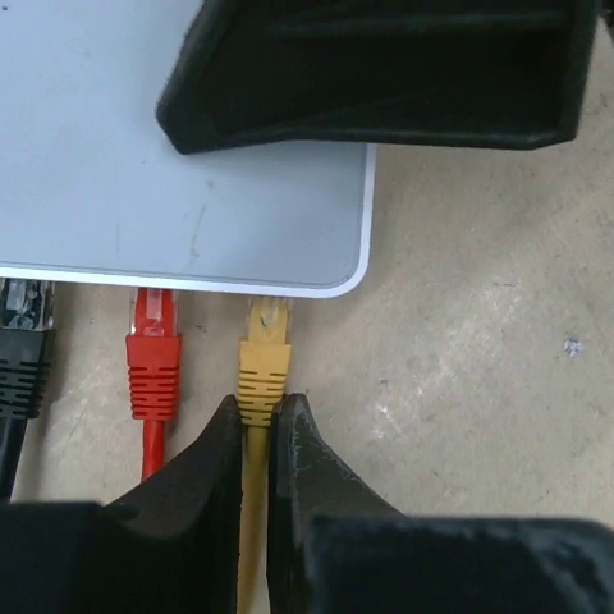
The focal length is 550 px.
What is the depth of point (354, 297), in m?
0.16
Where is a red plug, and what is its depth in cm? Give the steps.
Position in the image: (155, 339)
Edge pixels: (131, 383), (178, 383)
Apparent span = 178 - 131 = 47 px
Actual span ≈ 1.2 cm
Depth = focal length × actual span / apparent span = 550 × 1.2 / 47 = 14.0 cm
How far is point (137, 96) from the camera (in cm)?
12.0
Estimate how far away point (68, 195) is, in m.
0.12
